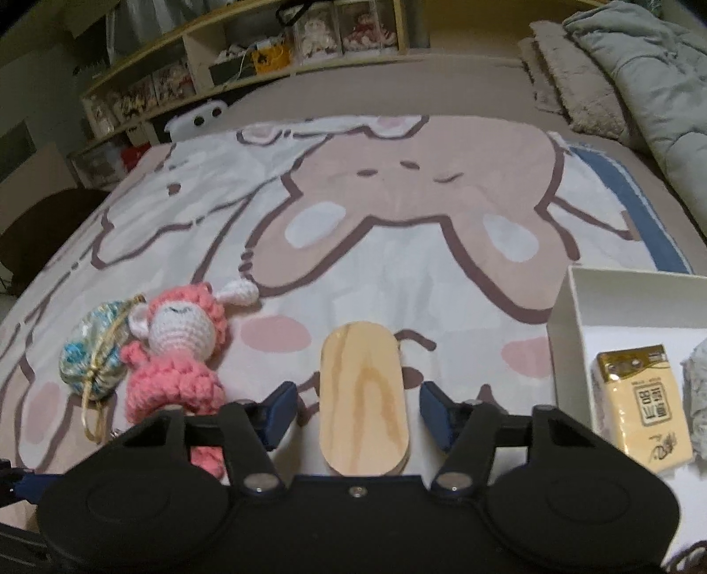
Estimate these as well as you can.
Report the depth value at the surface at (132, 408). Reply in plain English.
The surface at (132, 408) is at a depth of 136 millimeters.
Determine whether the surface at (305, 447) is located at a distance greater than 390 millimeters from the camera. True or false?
False
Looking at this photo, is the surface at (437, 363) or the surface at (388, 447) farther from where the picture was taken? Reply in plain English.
Between the surface at (388, 447) and the surface at (437, 363), the one that lies farther from the camera is the surface at (437, 363).
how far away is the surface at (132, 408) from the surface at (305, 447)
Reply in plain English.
The Euclidean distance from the surface at (305, 447) to the surface at (132, 408) measures 96 millimeters.
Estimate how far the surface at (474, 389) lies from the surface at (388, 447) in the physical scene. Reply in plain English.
From the surface at (388, 447) to the surface at (474, 389) it is 63 millimeters.
